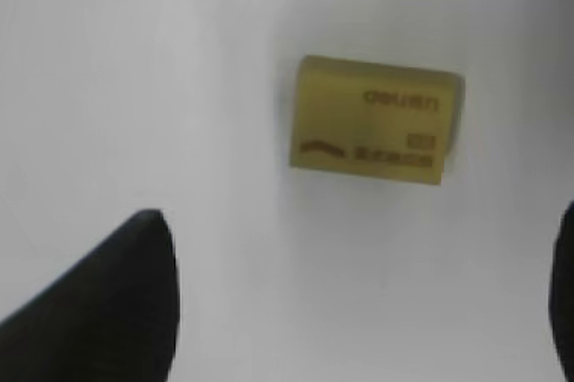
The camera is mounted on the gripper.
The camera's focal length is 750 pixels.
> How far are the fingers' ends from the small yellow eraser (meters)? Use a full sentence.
From the fingertips, the distance to the small yellow eraser comes to 0.036 m.
